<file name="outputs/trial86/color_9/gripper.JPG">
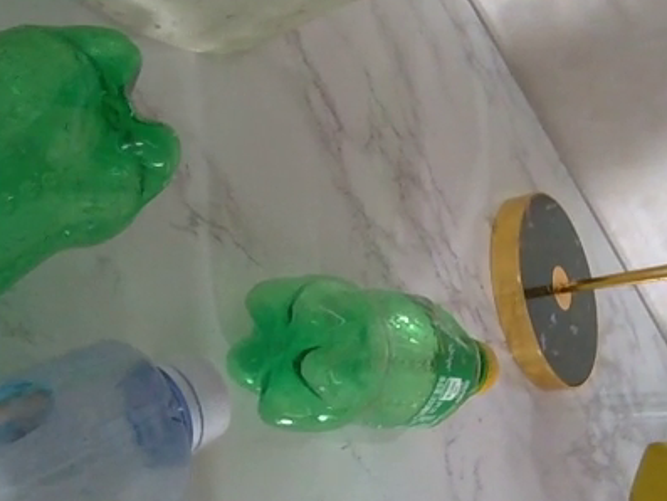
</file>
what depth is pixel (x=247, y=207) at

0.294 metres.

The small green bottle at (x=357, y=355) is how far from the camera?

0.245 metres.

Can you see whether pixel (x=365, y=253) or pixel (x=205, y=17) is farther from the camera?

Pixel (x=365, y=253).

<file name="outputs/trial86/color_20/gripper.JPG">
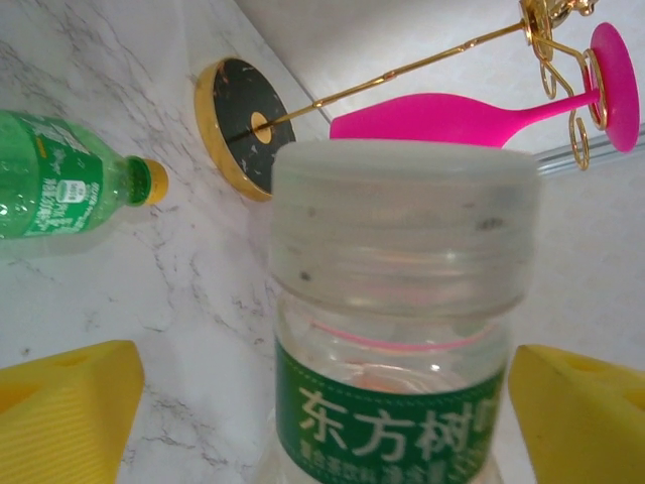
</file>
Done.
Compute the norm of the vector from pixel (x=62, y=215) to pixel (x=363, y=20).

0.460 metres.

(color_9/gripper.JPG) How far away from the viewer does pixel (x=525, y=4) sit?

0.544 metres.

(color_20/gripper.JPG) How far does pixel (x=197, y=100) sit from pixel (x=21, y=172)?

0.226 metres.

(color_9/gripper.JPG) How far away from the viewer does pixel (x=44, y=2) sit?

0.233 metres.

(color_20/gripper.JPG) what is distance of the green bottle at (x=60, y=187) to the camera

0.182 metres.

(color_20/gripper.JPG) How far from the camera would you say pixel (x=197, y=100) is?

0.369 metres.

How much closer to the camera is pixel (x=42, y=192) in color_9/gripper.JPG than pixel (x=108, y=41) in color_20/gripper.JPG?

0.139 metres.

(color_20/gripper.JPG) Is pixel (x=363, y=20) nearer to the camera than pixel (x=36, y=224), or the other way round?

Pixel (x=36, y=224).

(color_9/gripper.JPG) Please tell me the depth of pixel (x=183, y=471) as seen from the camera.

0.193 metres.

